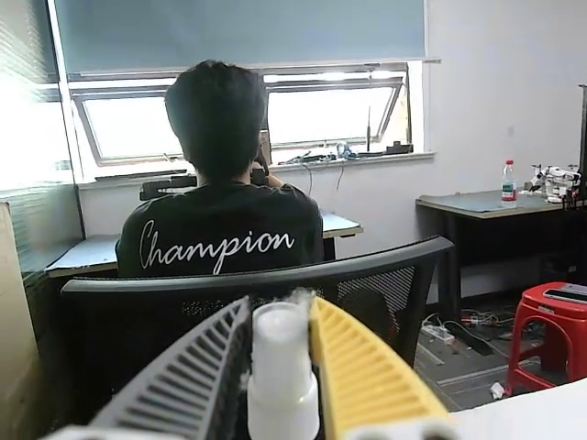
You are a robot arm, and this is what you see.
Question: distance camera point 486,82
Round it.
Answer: I'd say 2.22 metres.

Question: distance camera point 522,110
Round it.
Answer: I'd say 2.28 metres.

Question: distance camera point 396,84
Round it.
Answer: I'd say 2.22 metres.

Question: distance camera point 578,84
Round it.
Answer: I'd say 2.29 metres.

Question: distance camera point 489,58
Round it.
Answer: I'd say 2.20 metres.

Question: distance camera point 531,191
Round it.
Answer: I'd say 2.04 metres.

